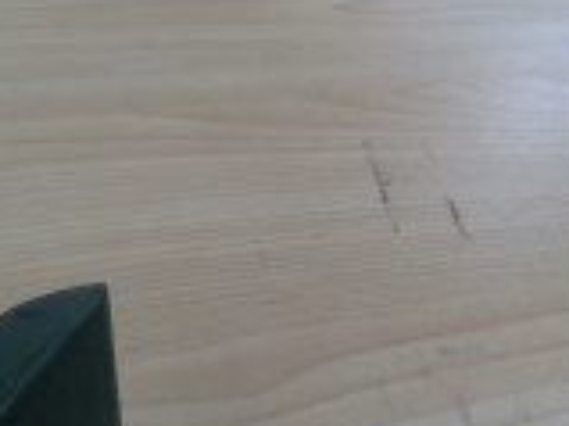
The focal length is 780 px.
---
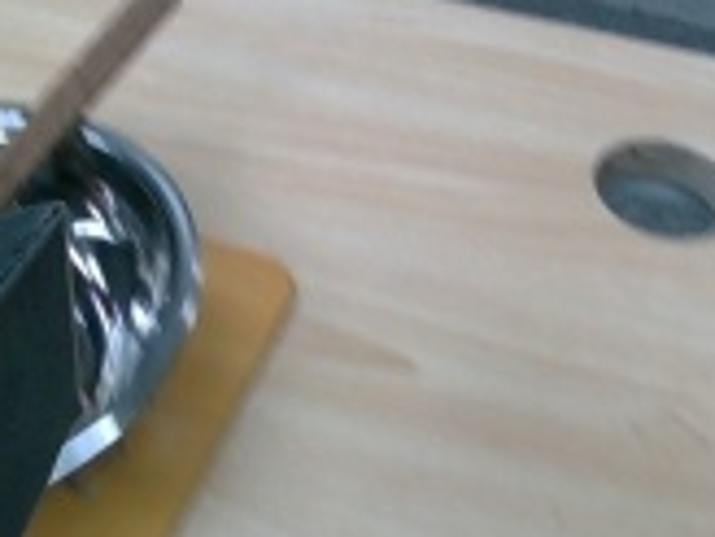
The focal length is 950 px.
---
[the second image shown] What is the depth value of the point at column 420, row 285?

30.2 centimeters.

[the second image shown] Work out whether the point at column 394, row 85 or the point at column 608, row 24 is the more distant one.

the point at column 608, row 24

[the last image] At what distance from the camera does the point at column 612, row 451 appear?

That's 26.7 centimeters.

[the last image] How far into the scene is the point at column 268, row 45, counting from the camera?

I'd estimate 38.1 centimeters.

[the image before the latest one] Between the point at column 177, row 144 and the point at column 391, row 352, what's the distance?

Straight line: 10.2 centimeters.

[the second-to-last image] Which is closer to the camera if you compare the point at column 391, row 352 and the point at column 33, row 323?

The nearer one is the point at column 33, row 323.

